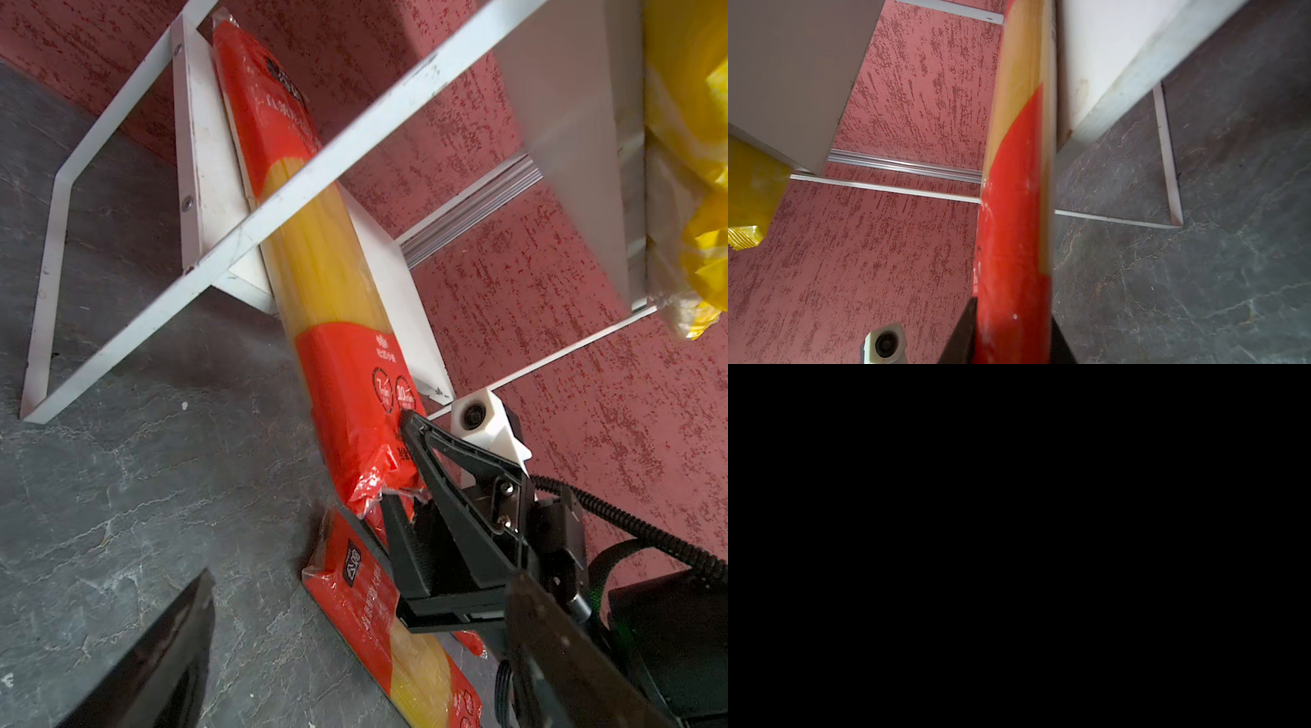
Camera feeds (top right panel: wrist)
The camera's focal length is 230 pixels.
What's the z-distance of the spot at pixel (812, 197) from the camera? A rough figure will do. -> 28in
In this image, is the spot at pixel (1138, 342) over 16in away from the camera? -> No
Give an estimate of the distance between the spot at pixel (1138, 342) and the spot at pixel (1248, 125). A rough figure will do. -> 9in
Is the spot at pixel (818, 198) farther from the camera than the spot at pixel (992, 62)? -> Yes
